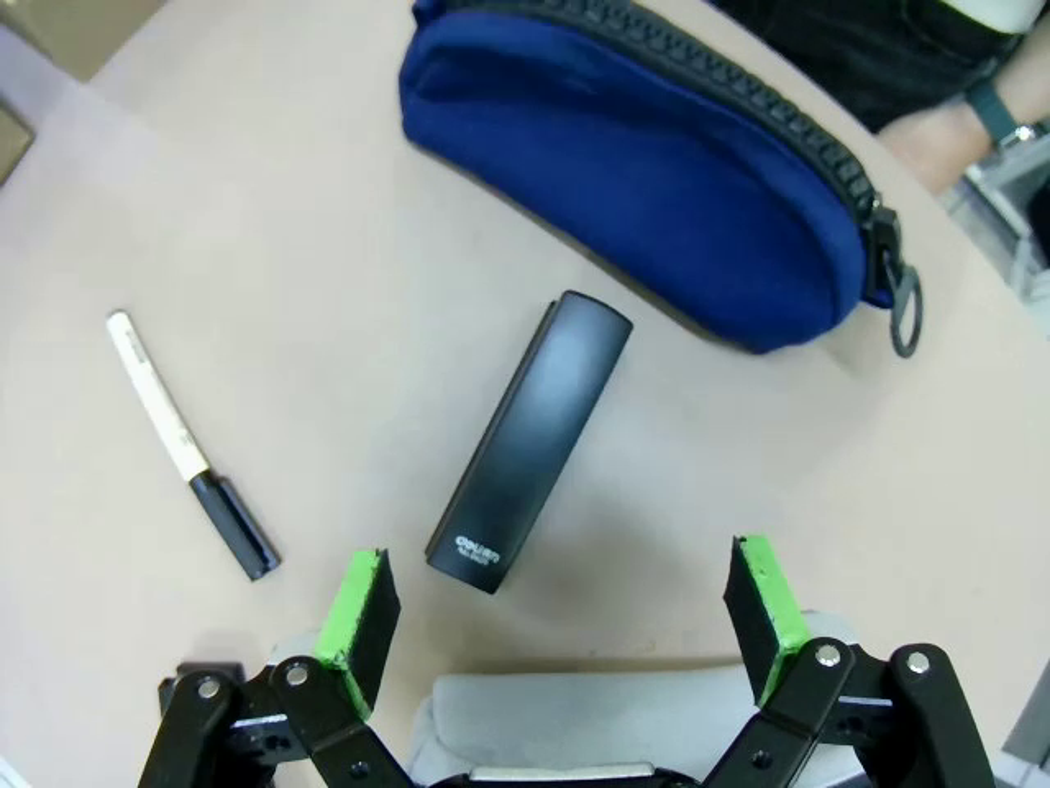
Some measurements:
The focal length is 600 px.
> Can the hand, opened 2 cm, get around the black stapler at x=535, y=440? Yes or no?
no
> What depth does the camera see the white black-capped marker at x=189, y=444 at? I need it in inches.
8.9 in
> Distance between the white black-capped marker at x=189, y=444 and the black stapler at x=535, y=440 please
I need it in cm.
14.7 cm
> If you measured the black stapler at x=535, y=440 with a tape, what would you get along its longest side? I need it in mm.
111 mm
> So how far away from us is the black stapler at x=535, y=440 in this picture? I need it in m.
0.206 m
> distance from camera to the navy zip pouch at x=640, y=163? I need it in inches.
8.6 in
